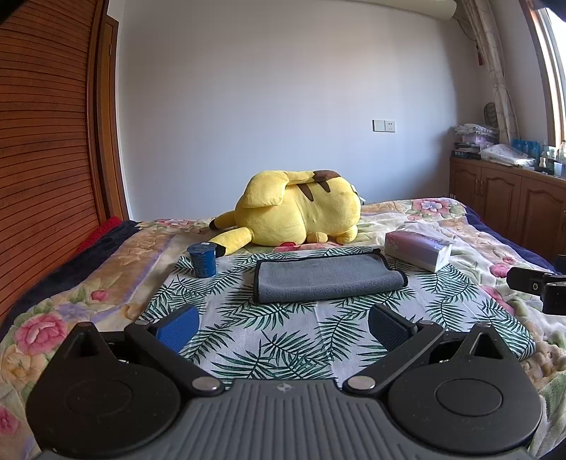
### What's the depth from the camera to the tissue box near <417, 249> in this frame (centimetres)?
Around 54.3 cm.

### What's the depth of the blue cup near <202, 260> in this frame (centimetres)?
Around 54.5 cm.

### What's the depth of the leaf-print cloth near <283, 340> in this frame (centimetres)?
Around 36.5 cm.

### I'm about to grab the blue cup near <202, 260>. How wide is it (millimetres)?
I'd say 56 mm.

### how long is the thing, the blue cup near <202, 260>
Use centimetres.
Approximately 8.0 cm.

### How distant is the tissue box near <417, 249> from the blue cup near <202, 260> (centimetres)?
Close to 47.6 cm.

